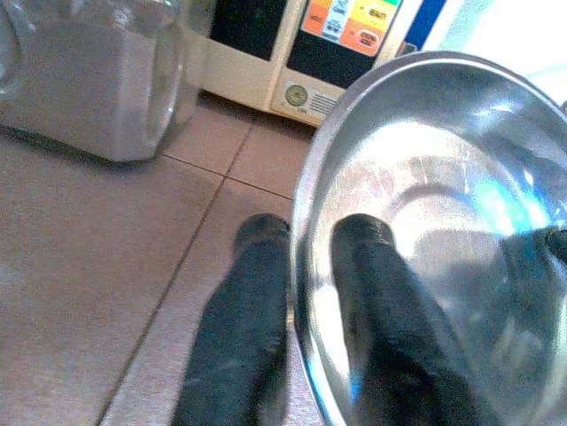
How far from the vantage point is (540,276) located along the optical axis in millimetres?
162

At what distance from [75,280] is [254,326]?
13.2cm

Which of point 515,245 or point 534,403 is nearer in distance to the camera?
point 534,403

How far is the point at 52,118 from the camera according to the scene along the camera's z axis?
19.7 centimetres

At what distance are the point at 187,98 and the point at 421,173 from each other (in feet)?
0.567

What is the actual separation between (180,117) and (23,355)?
6.81 inches

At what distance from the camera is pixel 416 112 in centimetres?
15.3

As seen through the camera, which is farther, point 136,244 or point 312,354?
point 136,244

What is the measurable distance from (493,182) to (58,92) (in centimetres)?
22.8

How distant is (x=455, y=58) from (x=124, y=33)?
151 millimetres

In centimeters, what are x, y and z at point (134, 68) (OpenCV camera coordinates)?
(-7.8, -7.5, 18.3)

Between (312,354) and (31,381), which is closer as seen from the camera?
(312,354)

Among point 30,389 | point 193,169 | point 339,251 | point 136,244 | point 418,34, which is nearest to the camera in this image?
point 339,251

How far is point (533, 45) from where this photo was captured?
434 millimetres

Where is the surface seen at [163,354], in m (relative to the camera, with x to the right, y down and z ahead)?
(-0.050, 0.058, 0.146)

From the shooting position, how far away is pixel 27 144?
0.704ft

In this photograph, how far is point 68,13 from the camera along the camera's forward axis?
166 mm

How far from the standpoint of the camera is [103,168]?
222 mm

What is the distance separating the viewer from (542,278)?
0.162m

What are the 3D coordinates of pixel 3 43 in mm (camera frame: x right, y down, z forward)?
(-140, -85, 177)

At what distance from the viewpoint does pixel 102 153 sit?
0.207 metres

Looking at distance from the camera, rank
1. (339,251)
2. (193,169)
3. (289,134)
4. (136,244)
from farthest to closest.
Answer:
1. (289,134)
2. (193,169)
3. (136,244)
4. (339,251)

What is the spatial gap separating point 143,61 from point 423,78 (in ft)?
0.453
